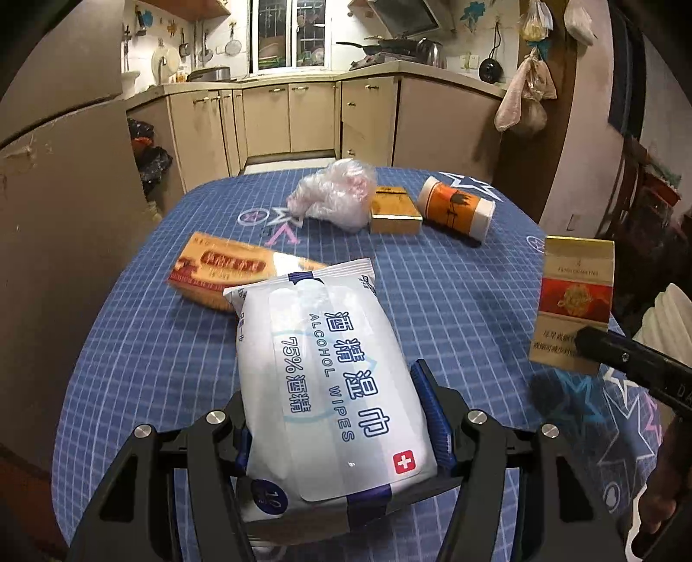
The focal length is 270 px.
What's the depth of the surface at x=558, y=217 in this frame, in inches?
33.3 in
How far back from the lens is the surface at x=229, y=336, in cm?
17.9 cm
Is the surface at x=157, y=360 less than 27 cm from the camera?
Yes
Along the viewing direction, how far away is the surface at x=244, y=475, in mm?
62 mm
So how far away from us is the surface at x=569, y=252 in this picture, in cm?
12.8 cm
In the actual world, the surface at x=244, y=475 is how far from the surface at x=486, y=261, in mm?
277 mm
